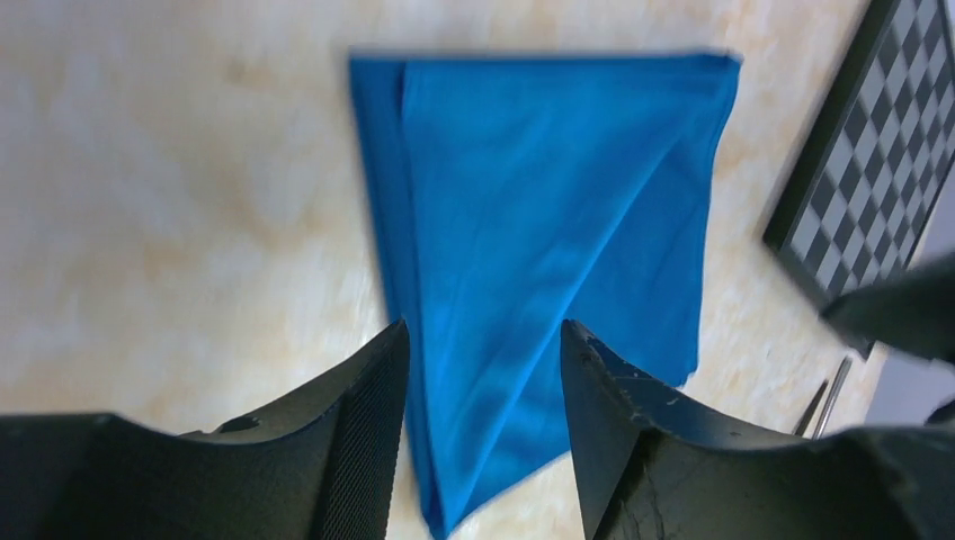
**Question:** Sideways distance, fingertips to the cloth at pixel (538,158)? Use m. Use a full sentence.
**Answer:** Measured sideways from the fingers, the position of the cloth at pixel (538,158) is 0.027 m to the right.

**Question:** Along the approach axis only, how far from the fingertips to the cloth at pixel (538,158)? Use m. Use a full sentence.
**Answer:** Projected onto the approach axis, the distance from the fingertips to the cloth at pixel (538,158) comes to 0.124 m.

